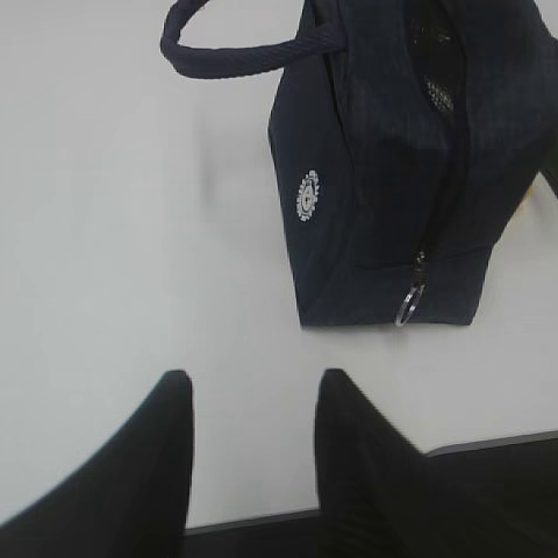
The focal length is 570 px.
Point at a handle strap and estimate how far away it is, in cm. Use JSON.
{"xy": [192, 63], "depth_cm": 33.3}
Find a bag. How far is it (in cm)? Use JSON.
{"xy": [414, 124], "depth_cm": 28.4}
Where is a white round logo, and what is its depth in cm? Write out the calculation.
Pixel: (310, 186)
Edge pixels: (302, 220), (314, 171)
Span in the image = √((314 - 302)² + (220 - 171)²) = 50 px
Actual span ≈ 3.5 cm
Distance from the camera = focal length · actual span / span in the image = 570 · 3.5 / 50 = 39.9 cm
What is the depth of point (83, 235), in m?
0.463
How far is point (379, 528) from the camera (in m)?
0.070
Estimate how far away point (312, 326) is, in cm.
40.9
